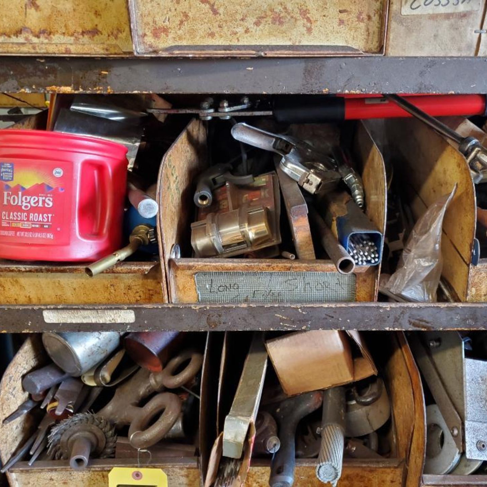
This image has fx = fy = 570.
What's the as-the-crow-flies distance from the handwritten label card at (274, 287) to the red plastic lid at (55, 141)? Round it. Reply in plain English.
Straight-line distance, the handwritten label card at (274, 287) to the red plastic lid at (55, 141): 11 inches.
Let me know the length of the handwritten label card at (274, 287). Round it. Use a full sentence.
The longest side of the handwritten label card at (274, 287) is approximately 7 inches.
